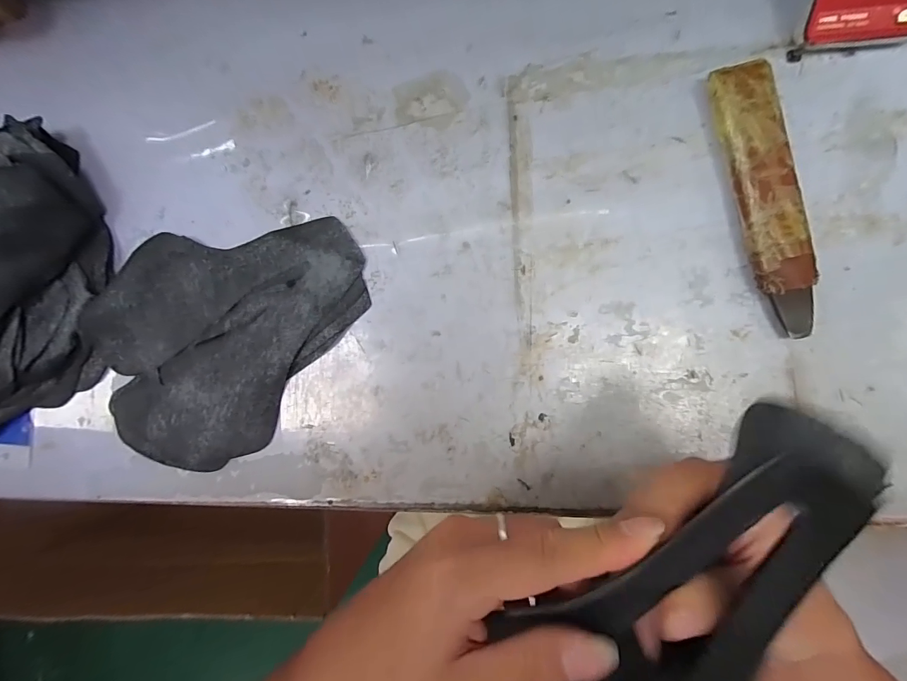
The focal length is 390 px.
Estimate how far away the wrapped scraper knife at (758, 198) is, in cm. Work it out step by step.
Opposite edges: (735, 65), (800, 338)
Real span across the view ≈ 19.3 cm
Apparent span = √((800 - 735)² + (338 - 65)²) = 281 px
Distance = focal length · real span / apparent span = 390 · 19.3 / 281 = 26.8 cm
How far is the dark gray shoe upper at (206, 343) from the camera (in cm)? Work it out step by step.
Opposite edges: (83, 311), (366, 311)
Real span across the view ≈ 23.5 cm
Apparent span = 366 - 83 = 283 px
Distance = focal length · real span / apparent span = 390 · 23.5 / 283 = 32.4 cm
